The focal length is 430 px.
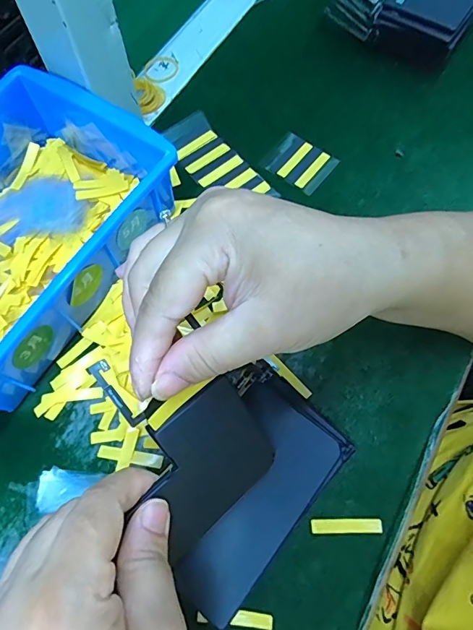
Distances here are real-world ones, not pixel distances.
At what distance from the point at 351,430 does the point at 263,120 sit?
10.27 inches

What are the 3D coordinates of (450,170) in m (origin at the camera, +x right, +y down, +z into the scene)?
(0.168, -0.114, 0.336)

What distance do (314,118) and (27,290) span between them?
10.27 inches

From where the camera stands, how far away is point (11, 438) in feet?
0.864

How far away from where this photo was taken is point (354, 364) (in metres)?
0.277

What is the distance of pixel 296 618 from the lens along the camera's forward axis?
22.6cm

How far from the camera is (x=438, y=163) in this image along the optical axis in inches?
13.32

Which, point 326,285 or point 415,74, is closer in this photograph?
point 326,285

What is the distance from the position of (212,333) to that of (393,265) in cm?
7.5

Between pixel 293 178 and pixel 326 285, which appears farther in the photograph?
pixel 293 178

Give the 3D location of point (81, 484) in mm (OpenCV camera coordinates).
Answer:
(-92, 100, 252)

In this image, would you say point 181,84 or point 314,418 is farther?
point 181,84

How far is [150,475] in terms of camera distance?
0.610 ft

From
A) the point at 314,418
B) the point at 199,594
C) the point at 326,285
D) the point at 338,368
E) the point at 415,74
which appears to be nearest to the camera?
the point at 326,285

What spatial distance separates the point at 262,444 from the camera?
0.236 meters

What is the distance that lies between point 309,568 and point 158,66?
0.408 meters

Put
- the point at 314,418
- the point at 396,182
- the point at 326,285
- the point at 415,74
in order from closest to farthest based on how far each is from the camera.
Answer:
the point at 326,285 < the point at 314,418 < the point at 396,182 < the point at 415,74

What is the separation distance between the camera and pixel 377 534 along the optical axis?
0.783ft

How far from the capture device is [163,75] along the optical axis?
0.379m

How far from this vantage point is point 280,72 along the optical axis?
15.11 inches

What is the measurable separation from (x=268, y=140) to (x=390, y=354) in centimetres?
19.9

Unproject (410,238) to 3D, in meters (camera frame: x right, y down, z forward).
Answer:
(0.070, -0.031, 0.172)

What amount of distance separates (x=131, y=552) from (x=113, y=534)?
0.019 meters
